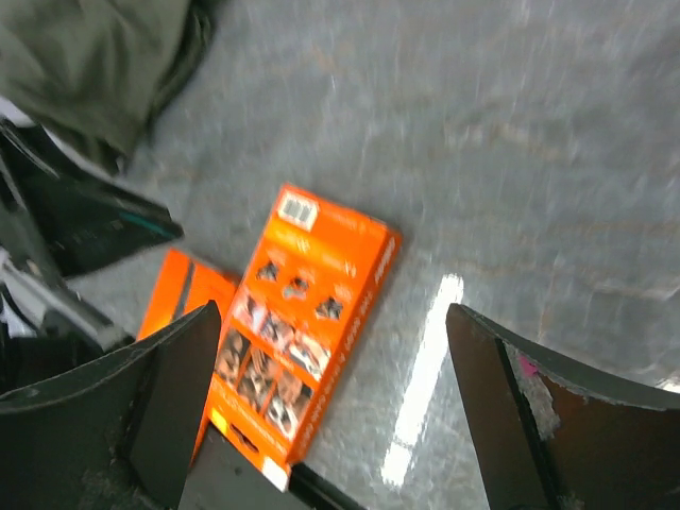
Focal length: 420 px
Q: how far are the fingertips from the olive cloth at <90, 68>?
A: 43.4 cm
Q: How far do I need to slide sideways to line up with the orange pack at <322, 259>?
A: 0.8 cm left
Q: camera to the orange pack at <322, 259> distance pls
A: 28.2 cm
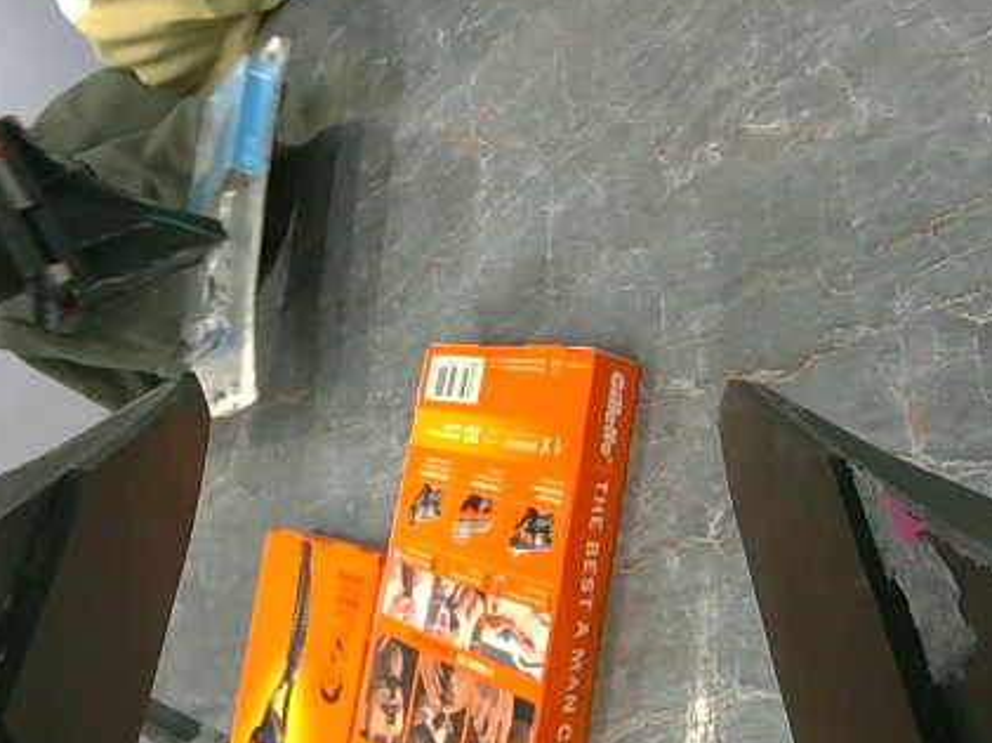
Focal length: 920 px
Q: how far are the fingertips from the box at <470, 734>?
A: 20.9 cm
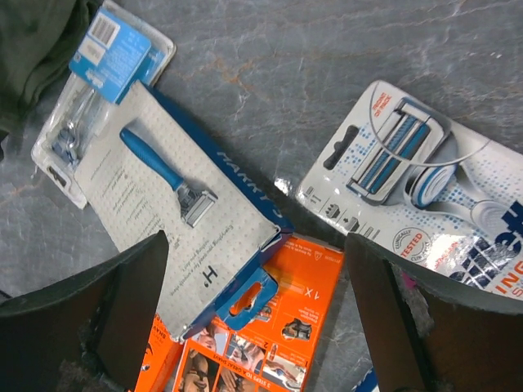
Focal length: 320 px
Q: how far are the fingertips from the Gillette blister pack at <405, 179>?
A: 12.1 cm
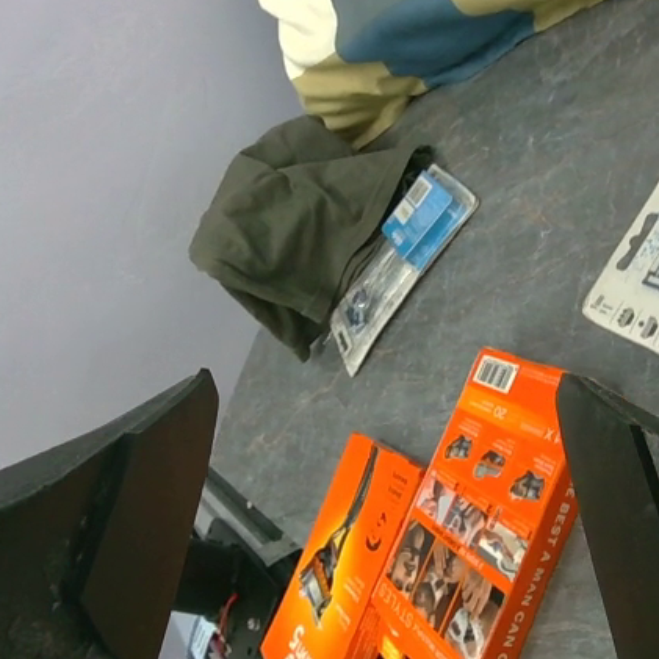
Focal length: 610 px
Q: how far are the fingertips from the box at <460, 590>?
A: 22.2 cm
